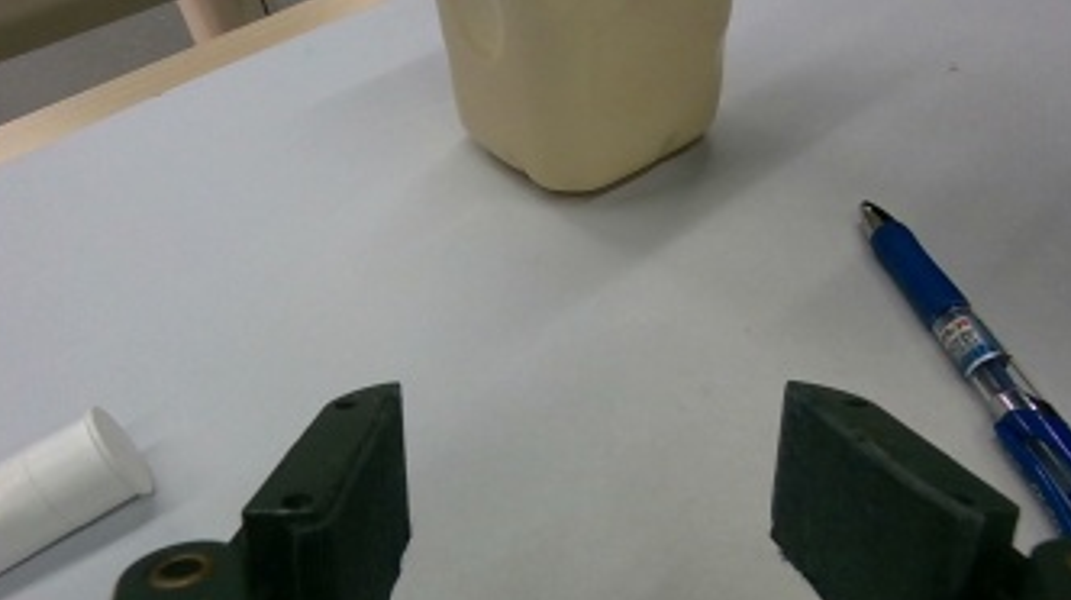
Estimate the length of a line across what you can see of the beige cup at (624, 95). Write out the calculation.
Actual size ≈ 9.5 cm
Opposite edges: (456, 95), (717, 95)
Size in pixels = 717 - 456 = 261 px
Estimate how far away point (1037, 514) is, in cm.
16.4
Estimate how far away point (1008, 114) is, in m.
0.270
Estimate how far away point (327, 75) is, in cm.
34.5
